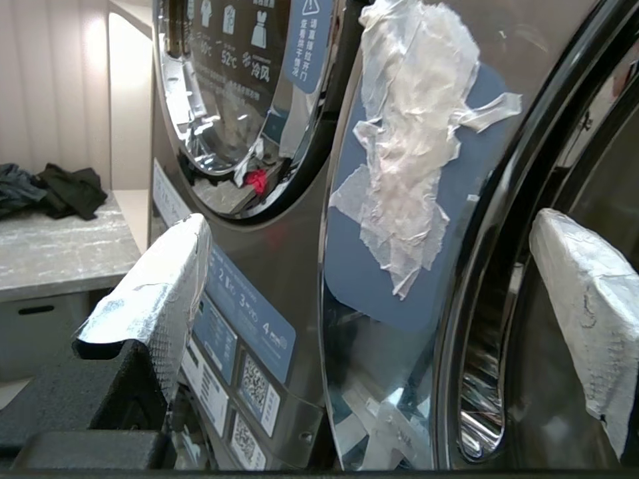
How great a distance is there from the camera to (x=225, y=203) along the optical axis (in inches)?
22.79

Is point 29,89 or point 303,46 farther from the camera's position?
point 29,89

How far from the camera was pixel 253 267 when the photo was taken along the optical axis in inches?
22.18

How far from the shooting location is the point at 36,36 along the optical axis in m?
1.167

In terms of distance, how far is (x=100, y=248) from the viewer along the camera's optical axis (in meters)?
1.174

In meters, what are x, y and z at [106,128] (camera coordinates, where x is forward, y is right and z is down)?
(1.361, -0.653, -0.343)

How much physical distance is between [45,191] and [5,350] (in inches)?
17.11

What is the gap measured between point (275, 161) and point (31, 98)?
3.677 feet

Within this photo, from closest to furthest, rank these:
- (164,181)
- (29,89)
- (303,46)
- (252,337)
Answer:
(303,46) < (252,337) < (164,181) < (29,89)

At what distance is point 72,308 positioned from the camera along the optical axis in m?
1.193

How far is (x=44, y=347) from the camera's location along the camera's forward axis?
1.218 metres

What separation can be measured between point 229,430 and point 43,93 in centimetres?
108.1

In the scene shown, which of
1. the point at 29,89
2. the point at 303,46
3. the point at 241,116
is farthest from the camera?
the point at 29,89

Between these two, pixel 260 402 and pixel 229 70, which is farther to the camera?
pixel 260 402

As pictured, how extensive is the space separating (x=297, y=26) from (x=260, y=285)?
306mm

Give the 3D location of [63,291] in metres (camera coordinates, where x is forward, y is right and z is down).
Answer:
(1.052, -0.605, 0.122)

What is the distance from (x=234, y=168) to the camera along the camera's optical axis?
0.543 meters

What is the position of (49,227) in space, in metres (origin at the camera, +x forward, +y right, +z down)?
(1.206, -0.731, -0.032)

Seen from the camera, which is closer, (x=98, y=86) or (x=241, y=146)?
(x=241, y=146)

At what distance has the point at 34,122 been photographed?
4.142 ft

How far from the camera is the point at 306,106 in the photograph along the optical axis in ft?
1.315

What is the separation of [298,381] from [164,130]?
524 mm

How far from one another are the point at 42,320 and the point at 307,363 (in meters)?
0.962
